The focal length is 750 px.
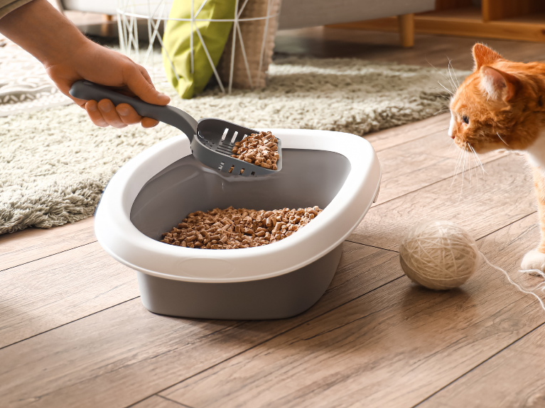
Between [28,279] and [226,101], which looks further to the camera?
[226,101]

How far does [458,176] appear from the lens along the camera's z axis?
1528mm

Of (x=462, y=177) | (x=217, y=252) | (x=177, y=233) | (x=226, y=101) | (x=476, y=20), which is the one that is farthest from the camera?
(x=476, y=20)

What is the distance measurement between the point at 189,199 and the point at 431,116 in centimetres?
102

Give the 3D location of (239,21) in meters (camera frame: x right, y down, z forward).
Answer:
(-0.10, -0.56, 2.30)

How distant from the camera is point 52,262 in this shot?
48.0 inches

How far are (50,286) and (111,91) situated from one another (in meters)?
0.32

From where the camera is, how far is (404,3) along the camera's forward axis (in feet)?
9.91

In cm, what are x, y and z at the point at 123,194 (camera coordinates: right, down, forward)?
(-20, -1, 103)

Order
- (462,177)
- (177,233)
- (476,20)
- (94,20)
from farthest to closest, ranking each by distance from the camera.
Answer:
(94,20) > (476,20) > (462,177) > (177,233)

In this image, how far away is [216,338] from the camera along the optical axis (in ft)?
3.11

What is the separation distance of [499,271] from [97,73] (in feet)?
2.09

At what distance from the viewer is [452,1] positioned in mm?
3798

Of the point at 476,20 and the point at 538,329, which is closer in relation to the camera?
the point at 538,329

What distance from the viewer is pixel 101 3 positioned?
2.89 metres

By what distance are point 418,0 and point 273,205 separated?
2.11 m

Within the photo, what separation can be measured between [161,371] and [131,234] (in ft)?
0.57

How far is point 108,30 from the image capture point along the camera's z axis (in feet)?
12.3

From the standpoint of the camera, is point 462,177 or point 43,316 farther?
point 462,177

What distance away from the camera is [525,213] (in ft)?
4.36

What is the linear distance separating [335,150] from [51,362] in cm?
53

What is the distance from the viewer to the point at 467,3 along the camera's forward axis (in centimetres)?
388

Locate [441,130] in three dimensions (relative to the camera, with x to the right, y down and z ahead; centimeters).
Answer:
(43, -19, 188)
